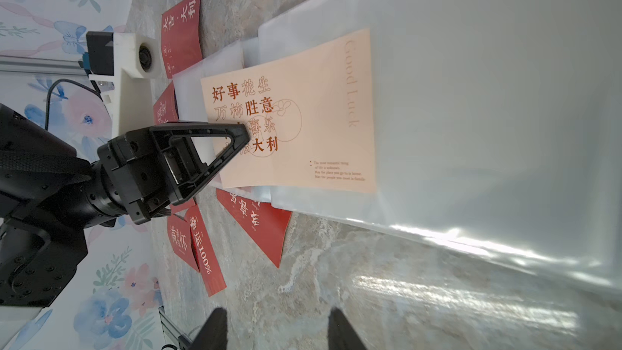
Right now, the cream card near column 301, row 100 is 14 centimeters from the gripper tips.
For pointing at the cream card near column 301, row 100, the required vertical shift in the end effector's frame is up.
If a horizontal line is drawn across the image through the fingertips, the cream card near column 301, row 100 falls above it.
